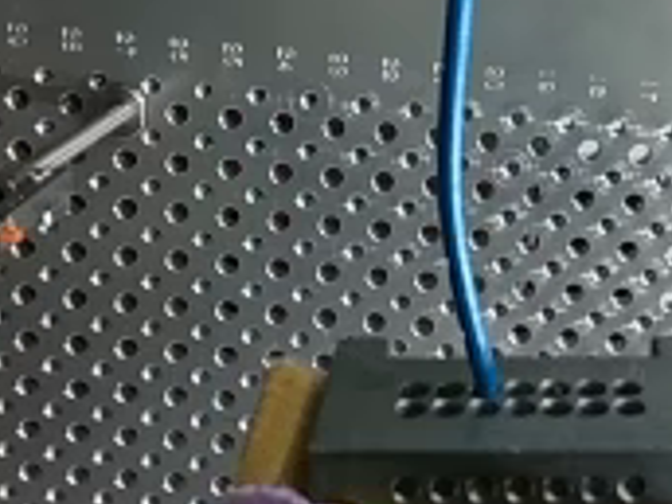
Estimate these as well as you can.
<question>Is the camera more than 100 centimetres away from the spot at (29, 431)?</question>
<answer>no</answer>
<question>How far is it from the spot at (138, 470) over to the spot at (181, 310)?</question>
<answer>7.5 centimetres</answer>
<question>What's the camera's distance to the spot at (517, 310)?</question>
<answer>47.3 centimetres</answer>
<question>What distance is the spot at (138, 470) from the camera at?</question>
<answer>51.7 centimetres</answer>
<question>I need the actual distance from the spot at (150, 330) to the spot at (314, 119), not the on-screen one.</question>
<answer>11.3 centimetres</answer>
